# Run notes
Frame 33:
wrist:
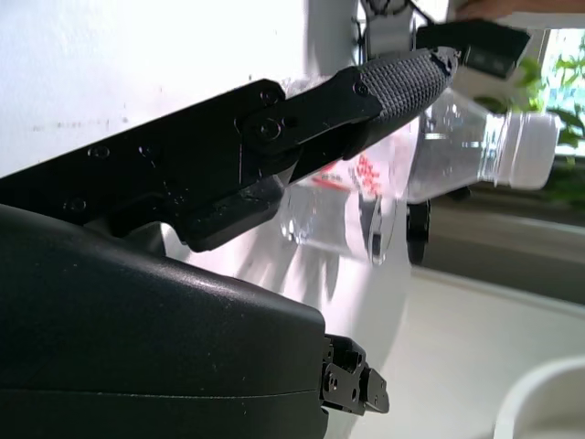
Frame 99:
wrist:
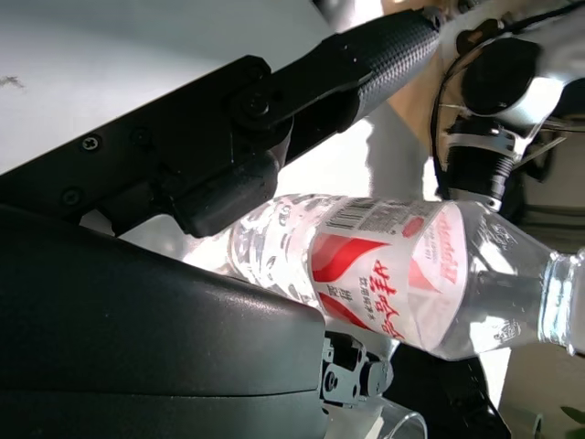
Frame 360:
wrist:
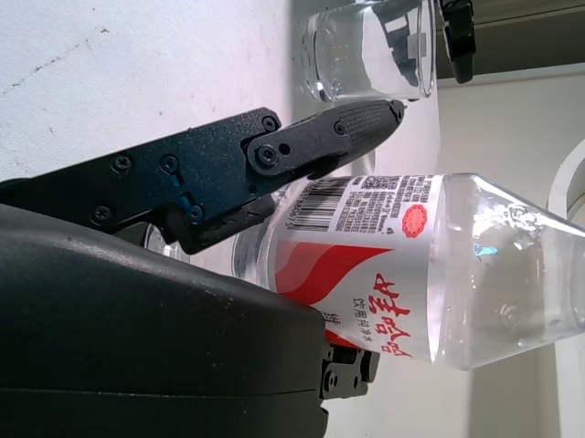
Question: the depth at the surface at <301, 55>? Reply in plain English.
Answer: The distance between the lens and the surface at <301, 55> is 25.4 centimeters.

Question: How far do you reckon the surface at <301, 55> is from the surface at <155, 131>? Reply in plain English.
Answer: The Euclidean distance from the surface at <301, 55> to the surface at <155, 131> measures 14.3 centimeters.

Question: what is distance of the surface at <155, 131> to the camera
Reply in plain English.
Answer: The estimated depth of the surface at <155, 131> from the camera is 15.3 centimeters.

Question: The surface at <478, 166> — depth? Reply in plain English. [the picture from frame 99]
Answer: Judging by eye, the surface at <478, 166> is 27.5 centimeters from the camera.

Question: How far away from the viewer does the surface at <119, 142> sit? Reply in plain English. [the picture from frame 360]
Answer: The camera is separated from the surface at <119, 142> by 13.9 centimeters.

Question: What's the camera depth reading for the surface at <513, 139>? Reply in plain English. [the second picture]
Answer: The range from the camera to the surface at <513, 139> is 26.8 centimeters.

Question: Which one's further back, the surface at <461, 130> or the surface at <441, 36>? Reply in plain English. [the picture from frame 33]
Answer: Looking at the surface at <461, 130> and the surface at <441, 36>, the one further back is the surface at <441, 36>.

